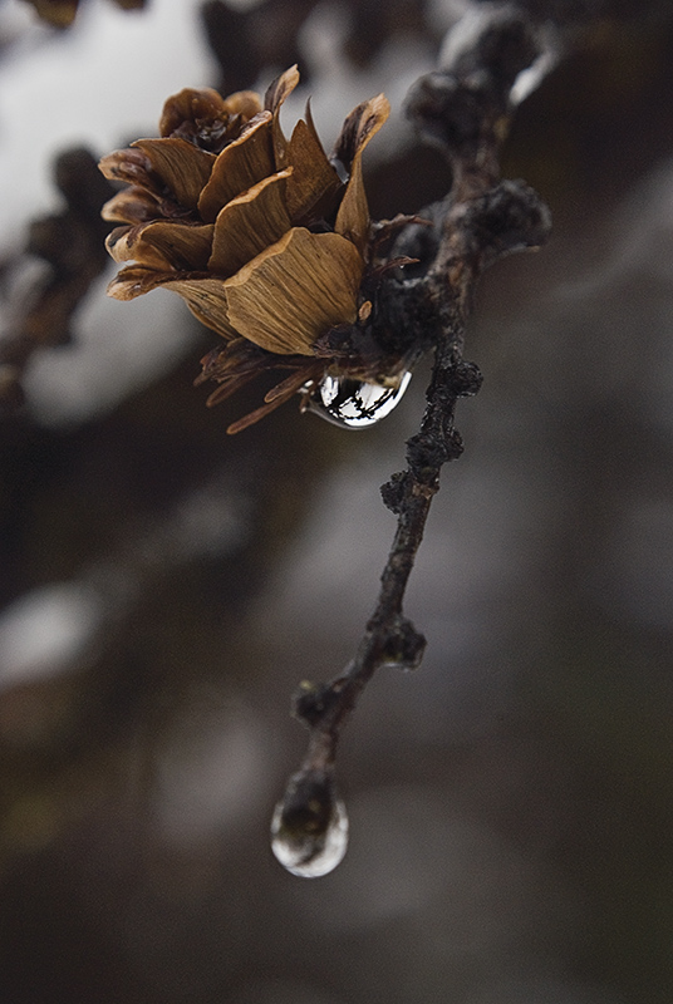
distance camera the hanging raindrop at [310, 826]
A. 5.5 cm
B. 3.5 cm
A
How far from the camera would you say the dried brown cone at [249, 232] is?
A. 26.2 cm
B. 2.7 cm
C. 5.8 cm
D. 12.3 cm
C
Can you measure the spot at pixel [216, 123] to the water droplet at [355, 400] in centimetres?
1.8 cm.
The water droplet at [355, 400]: more than 4 cm from the lens or not?
A. No
B. Yes
B
Checking: how far is the brown petal-like scale at [295, 291] from my camera right now?
A. 9.9 cm
B. 3.5 cm
C. 5.9 cm
D. 2.1 cm
C
